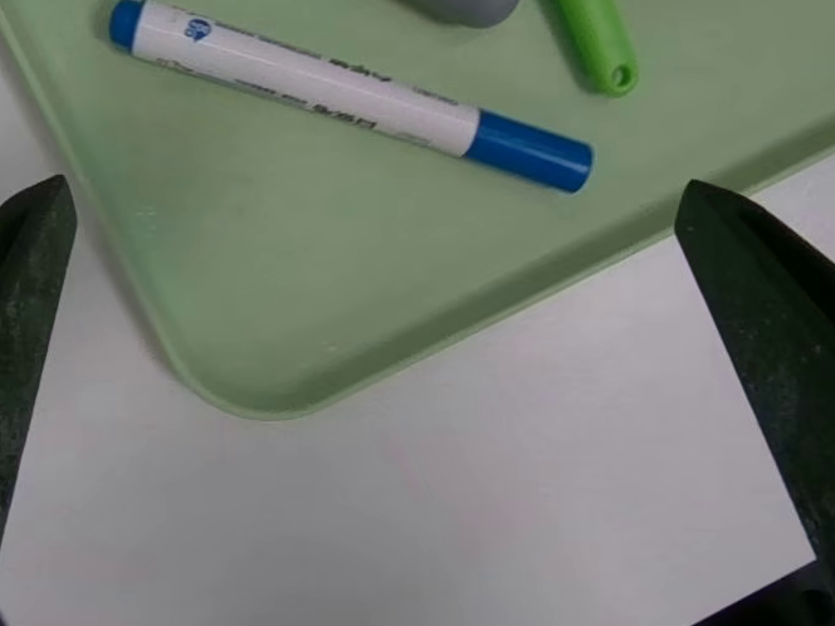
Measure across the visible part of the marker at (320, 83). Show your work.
True size ≈ 14.7 cm
Endpoints: (107, 17), (591, 169)
Apparent size = √((591 - 107)² + (169 - 17)²) = 507 px
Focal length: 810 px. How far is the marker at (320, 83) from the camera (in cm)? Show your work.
Depth = focal length × true size / apparent size = 810 × 14.7 / 507 = 23.5 cm
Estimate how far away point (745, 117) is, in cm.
26.3
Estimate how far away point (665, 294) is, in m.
0.268
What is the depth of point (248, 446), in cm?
25.7
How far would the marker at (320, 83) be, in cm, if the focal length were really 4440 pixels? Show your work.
Depth = focal length × true size / apparent size = 4440 × 14.7 / 507 = 128.7 cm
